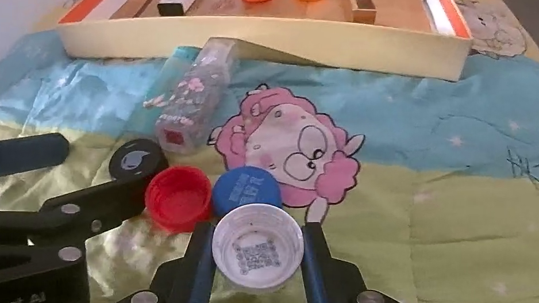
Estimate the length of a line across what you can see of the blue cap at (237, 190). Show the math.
Physical size: about 2.8 cm
Edge pixels: (212, 194), (277, 184)
Size in the image = sqrt((277 - 212)^2 + (194 - 184)^2) = 66 px
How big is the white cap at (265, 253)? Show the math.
Physical size: about 3.0 cm
Edge pixels: (226, 214), (289, 277)
Size in the image = sqrt((289 - 226)^2 + (277 - 214)^2) = 89 px
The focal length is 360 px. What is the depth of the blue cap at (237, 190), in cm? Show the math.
Distance from the camera = focal length * physical size / size in the image = 360 * 2.8 / 66 = 15.3 cm
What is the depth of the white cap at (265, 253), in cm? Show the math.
Distance from the camera = focal length * physical size / size in the image = 360 * 3.0 / 89 = 12.1 cm
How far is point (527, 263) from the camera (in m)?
0.12
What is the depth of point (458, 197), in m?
0.15
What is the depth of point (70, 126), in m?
0.20
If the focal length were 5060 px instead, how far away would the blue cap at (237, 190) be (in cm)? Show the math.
Distance from the camera = focal length * physical size / size in the image = 5060 * 2.8 / 66 = 214.7 cm
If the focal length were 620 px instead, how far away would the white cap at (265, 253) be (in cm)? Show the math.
Distance from the camera = focal length * physical size / size in the image = 620 * 3.0 / 89 = 20.9 cm
